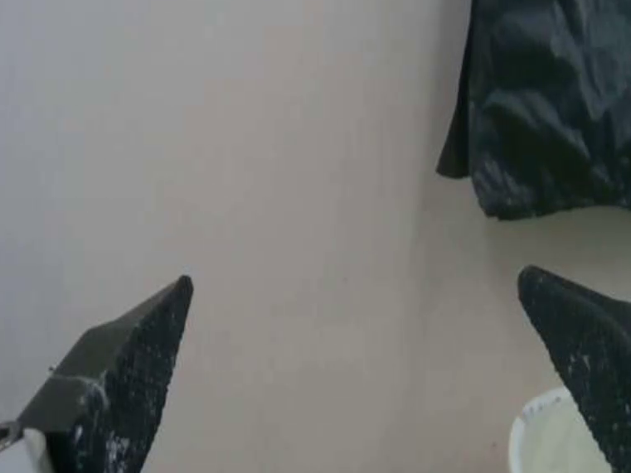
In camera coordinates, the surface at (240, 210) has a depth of 45.5 centimeters.
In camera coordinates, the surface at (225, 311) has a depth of 48.9 centimeters.
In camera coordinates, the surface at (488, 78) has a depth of 34.2 centimeters.
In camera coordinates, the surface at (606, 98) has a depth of 33.7 centimeters.
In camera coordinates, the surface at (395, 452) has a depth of 51.9 centimeters.
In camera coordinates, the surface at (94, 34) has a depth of 40.2 centimeters.
